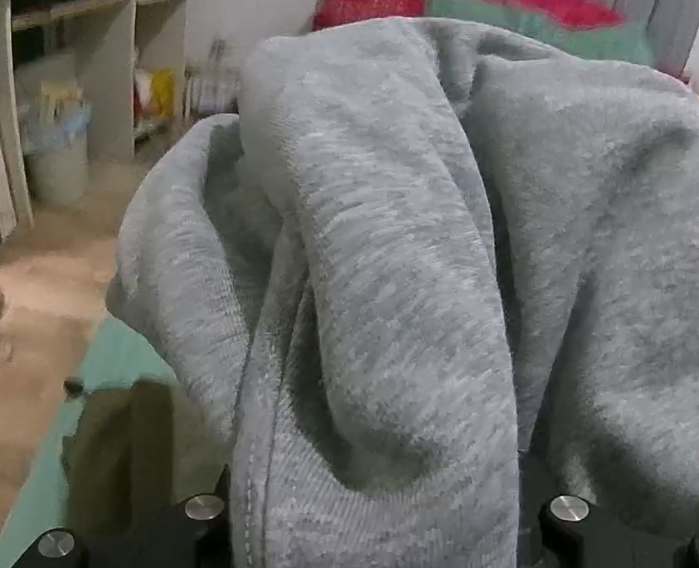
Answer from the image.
quick q: the surface at (117,393) farther from cam than the surface at (637,40)? (Y/N) Answer: N
Find the olive garment and give the pixel. Don't guess: give "absent" if it isn't shown. Answer: (117,464)
Looking at this photo, is the surface at (61,413) or the surface at (47,40) farther from where the picture was taken? Answer: the surface at (47,40)
